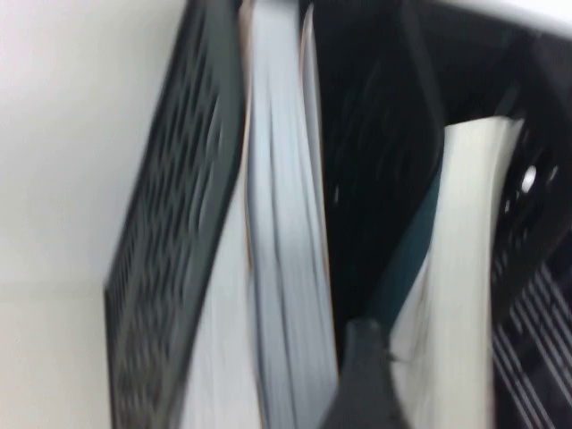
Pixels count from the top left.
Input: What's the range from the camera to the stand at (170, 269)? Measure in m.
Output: 0.246
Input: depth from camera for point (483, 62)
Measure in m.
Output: 0.306
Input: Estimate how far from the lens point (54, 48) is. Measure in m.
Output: 0.246
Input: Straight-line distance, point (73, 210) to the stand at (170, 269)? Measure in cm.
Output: 13.2
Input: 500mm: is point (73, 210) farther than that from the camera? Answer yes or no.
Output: No
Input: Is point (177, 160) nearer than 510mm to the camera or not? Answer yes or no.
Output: Yes
